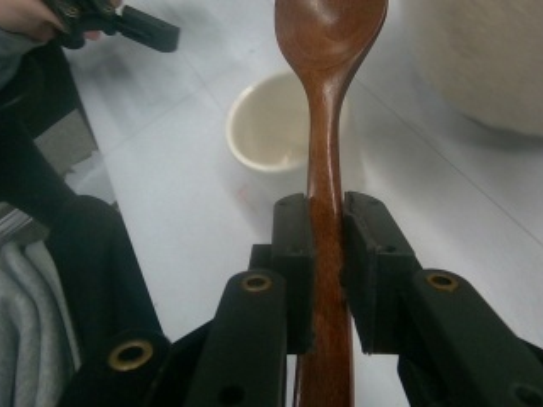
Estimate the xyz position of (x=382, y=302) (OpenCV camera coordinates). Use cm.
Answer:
(2.3, 2.0, 7.4)

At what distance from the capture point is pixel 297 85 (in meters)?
0.20

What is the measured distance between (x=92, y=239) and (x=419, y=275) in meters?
0.39

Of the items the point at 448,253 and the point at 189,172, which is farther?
the point at 189,172

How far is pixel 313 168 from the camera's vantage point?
0.11m

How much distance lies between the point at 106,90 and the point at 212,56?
110mm

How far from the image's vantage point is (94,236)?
0.39 m

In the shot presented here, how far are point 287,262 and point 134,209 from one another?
231 millimetres

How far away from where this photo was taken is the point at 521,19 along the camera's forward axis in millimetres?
129

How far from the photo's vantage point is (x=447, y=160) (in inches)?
8.39

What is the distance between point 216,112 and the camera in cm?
29.8

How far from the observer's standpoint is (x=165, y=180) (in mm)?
284

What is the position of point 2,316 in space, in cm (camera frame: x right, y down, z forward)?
(-22.0, 9.3, 31.4)

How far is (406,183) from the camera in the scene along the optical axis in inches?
8.49

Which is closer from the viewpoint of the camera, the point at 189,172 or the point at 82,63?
the point at 189,172

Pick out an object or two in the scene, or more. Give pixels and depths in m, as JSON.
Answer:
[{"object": "spoon handle", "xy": [324, 211], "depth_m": 0.097}, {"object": "container wall", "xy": [528, 58], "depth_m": 0.141}, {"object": "cup", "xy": [268, 128], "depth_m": 0.212}]

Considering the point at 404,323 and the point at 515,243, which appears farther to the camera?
the point at 515,243

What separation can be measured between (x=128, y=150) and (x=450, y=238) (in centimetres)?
25.4
